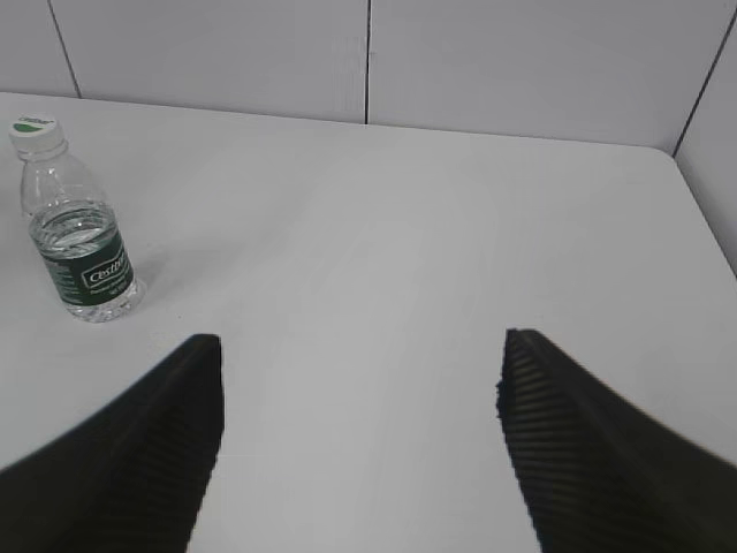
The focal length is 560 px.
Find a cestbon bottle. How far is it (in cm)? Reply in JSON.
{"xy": [80, 225], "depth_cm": 42.2}
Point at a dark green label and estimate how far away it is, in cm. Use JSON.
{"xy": [96, 275], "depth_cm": 44.5}
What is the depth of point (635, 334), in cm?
49.8
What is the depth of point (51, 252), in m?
0.422
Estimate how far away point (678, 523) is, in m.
0.059
